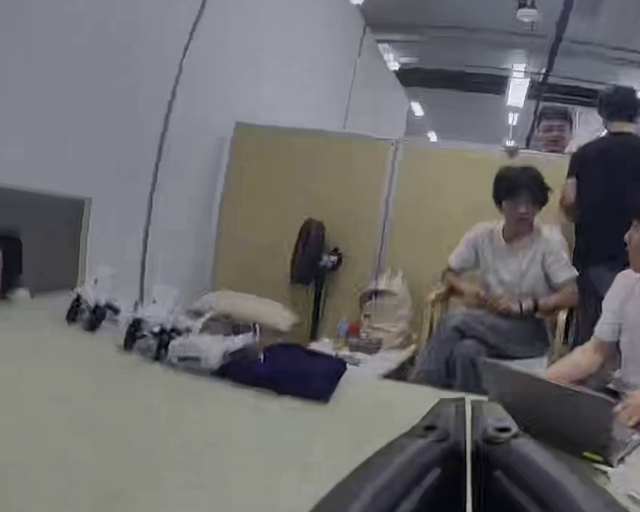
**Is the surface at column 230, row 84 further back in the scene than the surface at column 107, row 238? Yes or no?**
Yes.

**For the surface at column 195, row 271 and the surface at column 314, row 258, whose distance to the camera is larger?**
The surface at column 195, row 271.

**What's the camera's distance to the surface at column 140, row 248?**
2.02 m.

